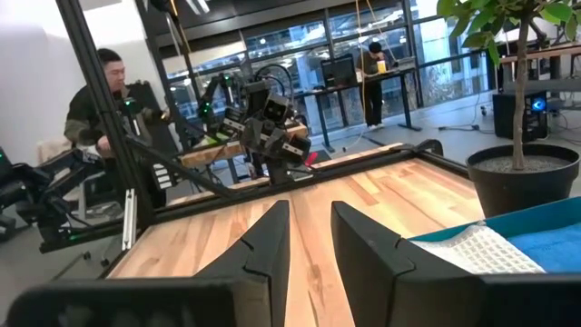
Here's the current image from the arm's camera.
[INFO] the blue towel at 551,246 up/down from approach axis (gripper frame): 12.1 cm down
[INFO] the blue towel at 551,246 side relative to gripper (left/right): Right
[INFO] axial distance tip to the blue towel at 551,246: 14.5 cm
